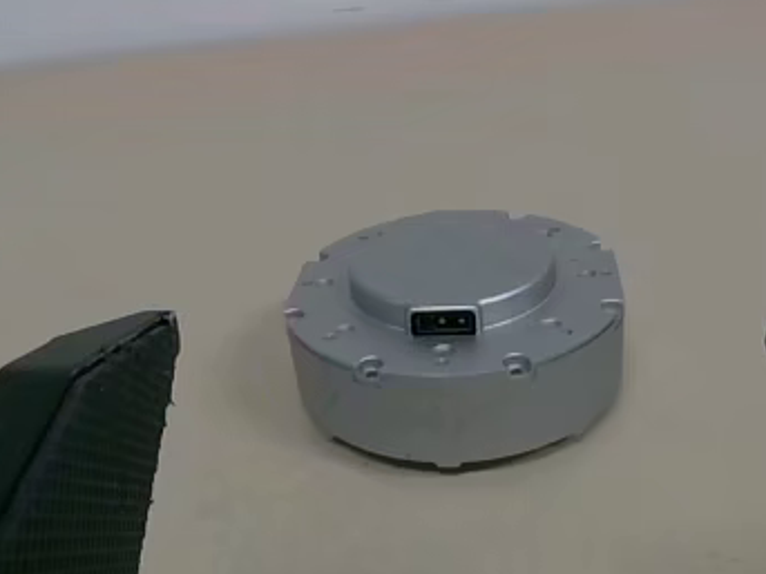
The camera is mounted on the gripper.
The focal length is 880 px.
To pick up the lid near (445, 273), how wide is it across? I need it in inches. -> 3.2 inches
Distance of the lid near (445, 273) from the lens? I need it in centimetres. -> 22.0 centimetres
